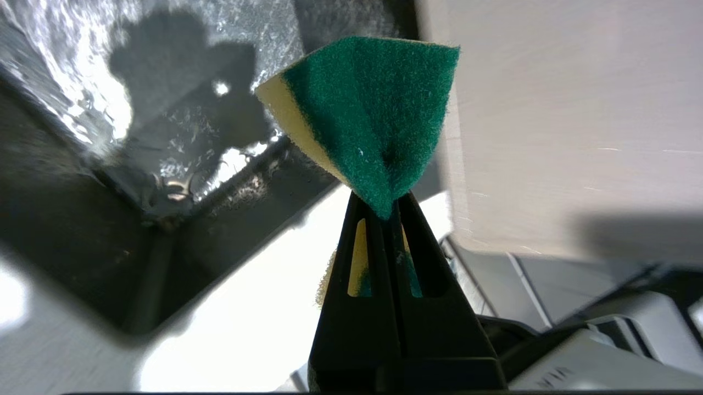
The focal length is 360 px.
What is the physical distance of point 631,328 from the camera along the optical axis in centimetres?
36.8

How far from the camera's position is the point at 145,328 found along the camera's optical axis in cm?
25.0

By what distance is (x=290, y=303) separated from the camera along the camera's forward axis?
27.5 centimetres

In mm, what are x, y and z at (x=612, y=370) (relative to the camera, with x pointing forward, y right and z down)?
(321, 239, 152)

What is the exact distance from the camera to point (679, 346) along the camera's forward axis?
1.219ft

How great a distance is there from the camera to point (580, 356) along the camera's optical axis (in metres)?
0.356

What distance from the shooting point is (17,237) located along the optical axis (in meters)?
0.222

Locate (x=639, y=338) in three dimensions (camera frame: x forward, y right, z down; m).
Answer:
(0.364, 0.298, 0.140)

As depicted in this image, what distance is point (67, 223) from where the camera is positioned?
0.888 feet

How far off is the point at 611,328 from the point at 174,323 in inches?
16.59

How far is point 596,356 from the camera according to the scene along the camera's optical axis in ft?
1.133

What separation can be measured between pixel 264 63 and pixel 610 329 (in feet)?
1.541

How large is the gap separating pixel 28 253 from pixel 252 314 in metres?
0.144

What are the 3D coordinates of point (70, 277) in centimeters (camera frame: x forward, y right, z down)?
(23.7, -18.7, 5.0)

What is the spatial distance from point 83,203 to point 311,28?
0.290 m

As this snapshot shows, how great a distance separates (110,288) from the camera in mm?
261

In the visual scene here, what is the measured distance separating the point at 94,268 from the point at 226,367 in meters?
0.122
